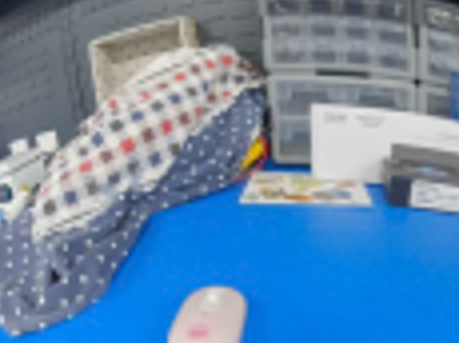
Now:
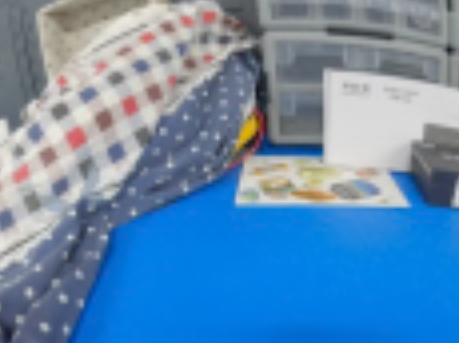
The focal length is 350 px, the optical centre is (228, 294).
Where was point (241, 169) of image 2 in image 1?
[248, 180]
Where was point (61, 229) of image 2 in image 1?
[112, 207]
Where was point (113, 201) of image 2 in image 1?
[151, 194]
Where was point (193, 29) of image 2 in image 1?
[214, 71]
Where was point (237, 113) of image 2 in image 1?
[245, 137]
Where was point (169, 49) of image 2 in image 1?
[196, 87]
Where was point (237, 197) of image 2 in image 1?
[241, 198]
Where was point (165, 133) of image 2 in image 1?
[191, 148]
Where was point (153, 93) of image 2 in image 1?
[183, 119]
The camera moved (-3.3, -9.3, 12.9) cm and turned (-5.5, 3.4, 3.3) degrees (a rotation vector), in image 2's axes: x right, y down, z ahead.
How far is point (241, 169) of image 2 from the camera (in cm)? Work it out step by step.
Same point in image 1: (248, 180)
Lens distortion: too large to triangulate
Depth by eye ≈ 48.1 cm
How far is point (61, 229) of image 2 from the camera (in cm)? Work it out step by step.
Same point in image 1: (112, 207)
Lens distortion: too large to triangulate
Depth by eye ≈ 32.7 cm
